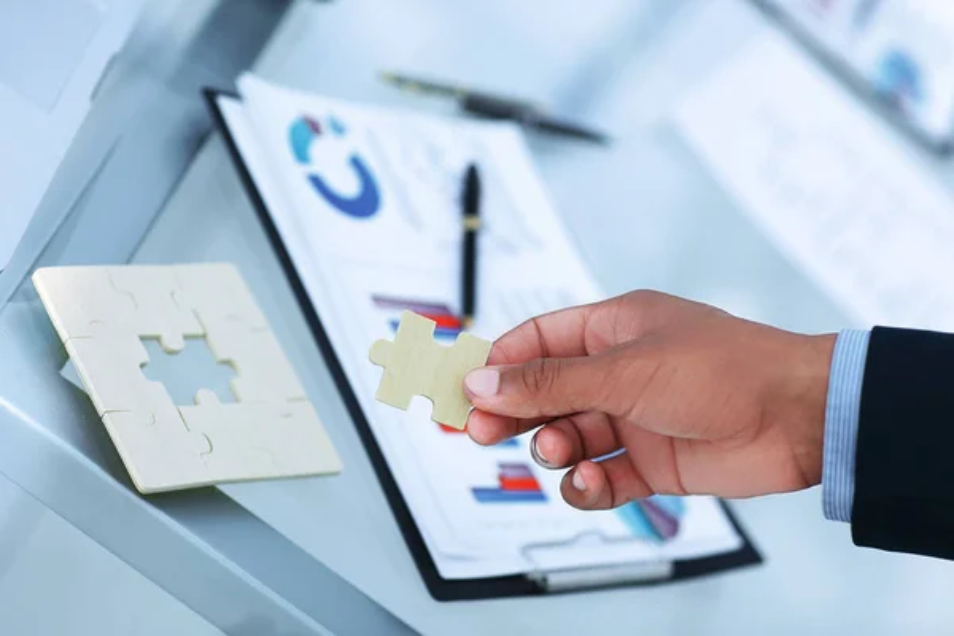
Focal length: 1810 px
What distance is there between the striped shirt cuff at (843, 423) and the black clipboard at (385, 471)?

18.7 cm

Camera distance of the black pen at (496, 107)?

96.4 cm

Estimate the depth separation of the paper document at (412, 258) relative to the striped shirt cuff at (843, 423).

15.4 cm

how far is the black pen at (496, 107) from the document under clipboard at (344, 339) in real life

23.6 cm

The black clipboard at (385, 471) — depth?

74.3 cm

